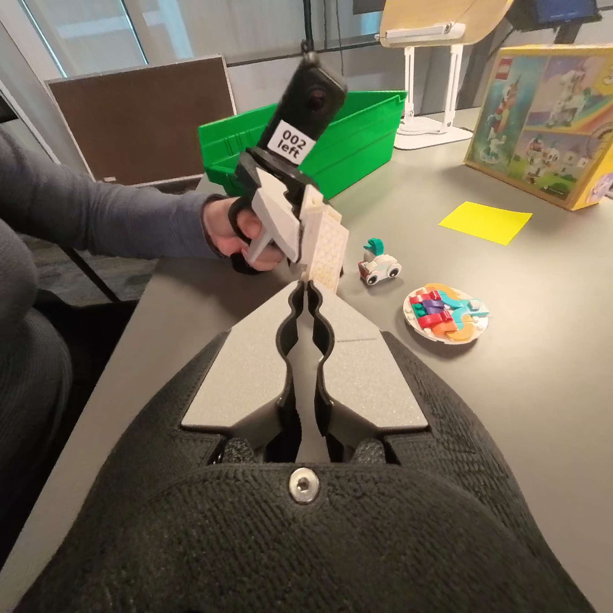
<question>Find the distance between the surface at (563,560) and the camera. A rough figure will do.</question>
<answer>12 cm.</answer>
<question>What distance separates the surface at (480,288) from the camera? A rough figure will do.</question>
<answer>24 cm.</answer>
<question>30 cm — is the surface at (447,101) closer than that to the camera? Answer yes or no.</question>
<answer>no</answer>
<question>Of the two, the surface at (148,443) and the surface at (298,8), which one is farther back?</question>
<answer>The surface at (298,8), I'd say.</answer>
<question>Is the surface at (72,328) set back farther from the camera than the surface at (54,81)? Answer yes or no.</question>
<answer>no</answer>
